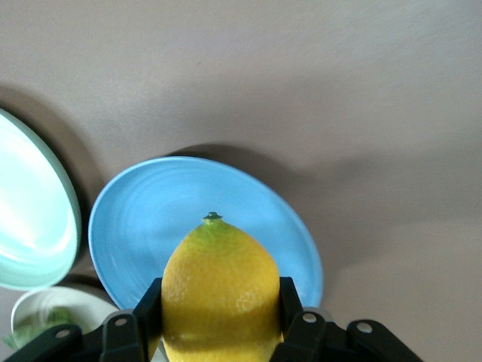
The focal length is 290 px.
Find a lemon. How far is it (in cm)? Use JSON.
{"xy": [219, 286], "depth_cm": 12.8}
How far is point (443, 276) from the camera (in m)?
0.225
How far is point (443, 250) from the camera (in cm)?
21.7
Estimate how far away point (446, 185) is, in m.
0.199
